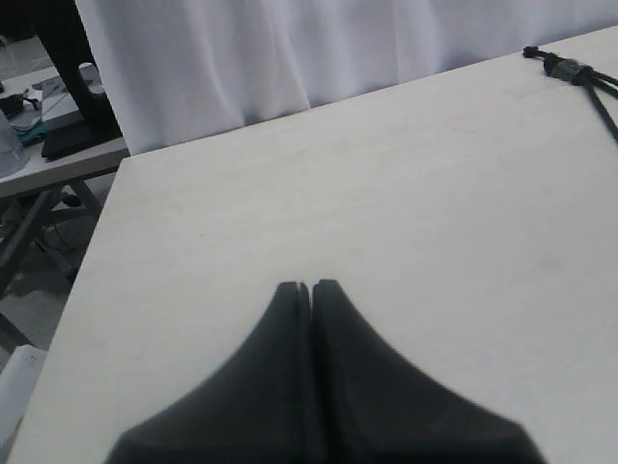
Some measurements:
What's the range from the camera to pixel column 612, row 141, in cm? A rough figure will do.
45 centimeters
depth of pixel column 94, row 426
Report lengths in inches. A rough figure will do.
13 inches
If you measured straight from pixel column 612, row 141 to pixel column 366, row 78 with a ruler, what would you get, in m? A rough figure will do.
0.32 meters
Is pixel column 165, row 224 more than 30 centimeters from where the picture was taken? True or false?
True
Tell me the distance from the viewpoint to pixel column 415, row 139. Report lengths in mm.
540 millimeters
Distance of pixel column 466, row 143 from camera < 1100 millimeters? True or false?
True
